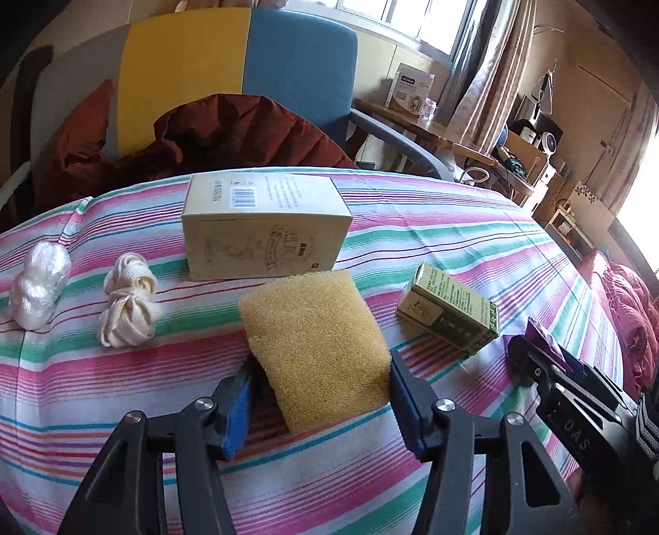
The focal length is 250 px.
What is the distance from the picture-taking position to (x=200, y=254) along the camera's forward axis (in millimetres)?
131

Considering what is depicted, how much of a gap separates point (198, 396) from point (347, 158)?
436 millimetres

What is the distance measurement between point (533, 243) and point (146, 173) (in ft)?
2.437

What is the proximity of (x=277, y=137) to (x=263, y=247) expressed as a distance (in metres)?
0.319

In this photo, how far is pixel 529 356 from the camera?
12.2 centimetres

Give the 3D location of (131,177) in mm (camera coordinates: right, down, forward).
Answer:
(-368, -209, 346)

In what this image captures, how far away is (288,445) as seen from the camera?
99 millimetres

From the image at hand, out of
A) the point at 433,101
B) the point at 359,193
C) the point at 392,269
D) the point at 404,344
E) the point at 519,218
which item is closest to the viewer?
the point at 404,344

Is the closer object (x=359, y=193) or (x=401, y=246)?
(x=401, y=246)

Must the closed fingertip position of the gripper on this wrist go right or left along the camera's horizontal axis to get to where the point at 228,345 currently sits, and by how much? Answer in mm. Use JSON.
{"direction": "left", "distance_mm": 50}

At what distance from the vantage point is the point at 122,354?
0.101 m

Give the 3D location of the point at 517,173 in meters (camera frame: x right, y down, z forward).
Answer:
(1.265, -0.745, 1.164)

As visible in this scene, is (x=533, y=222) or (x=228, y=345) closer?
(x=228, y=345)

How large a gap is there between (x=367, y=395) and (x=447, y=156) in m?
1.034

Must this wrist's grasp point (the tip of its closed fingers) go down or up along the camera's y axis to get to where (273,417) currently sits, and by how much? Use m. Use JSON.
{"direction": "down", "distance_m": 0.027}

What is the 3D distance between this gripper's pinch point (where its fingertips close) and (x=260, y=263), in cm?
6.5

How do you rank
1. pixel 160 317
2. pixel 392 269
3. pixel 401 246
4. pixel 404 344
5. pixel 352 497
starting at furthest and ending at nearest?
pixel 401 246
pixel 392 269
pixel 404 344
pixel 160 317
pixel 352 497

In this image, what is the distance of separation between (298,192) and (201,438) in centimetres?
13.6

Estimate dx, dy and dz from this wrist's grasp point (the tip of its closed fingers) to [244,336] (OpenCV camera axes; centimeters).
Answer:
(-4.3, -0.8, 0.1)

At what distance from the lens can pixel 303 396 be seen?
88 mm

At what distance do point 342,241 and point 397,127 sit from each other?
34.42 inches

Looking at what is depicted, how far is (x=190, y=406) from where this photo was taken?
0.069 m

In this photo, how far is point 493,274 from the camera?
0.235 m

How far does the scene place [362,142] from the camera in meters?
1.059

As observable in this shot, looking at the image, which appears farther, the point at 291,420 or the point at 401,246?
the point at 401,246

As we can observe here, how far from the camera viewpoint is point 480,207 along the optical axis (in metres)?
0.367

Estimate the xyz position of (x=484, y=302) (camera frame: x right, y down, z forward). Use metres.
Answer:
(0.114, 0.011, 0.154)
